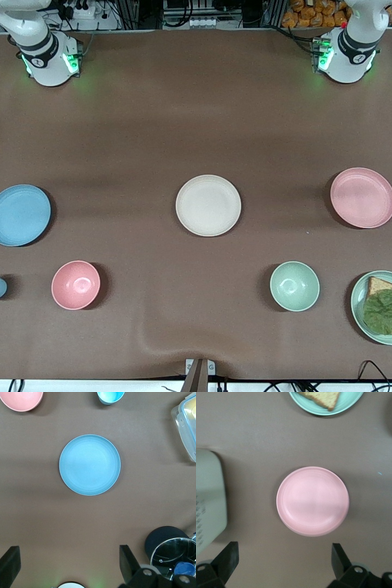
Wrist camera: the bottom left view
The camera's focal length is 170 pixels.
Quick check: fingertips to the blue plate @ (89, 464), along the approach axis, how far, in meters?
0.412 m.

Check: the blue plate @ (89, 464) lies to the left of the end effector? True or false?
False.

